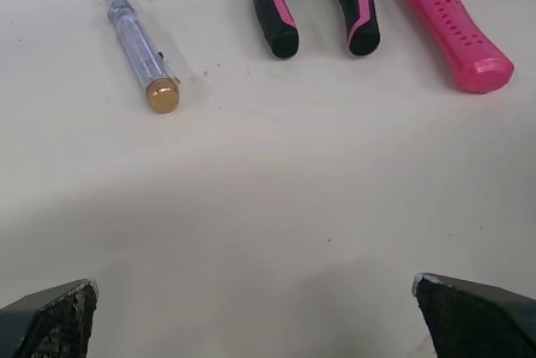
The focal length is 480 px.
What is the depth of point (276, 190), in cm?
16.2
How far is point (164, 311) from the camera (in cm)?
13.7
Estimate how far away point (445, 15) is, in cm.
20.1
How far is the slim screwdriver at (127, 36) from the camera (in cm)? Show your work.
Actual size ≈ 1.2 cm
Opposite edges: (119, 41), (144, 28)
Apparent size = √((144 - 119)² + (41 - 28)²) = 28 px
Distance = focal length × actual size / apparent size = 480 × 1.2 / 28 = 20.6 cm
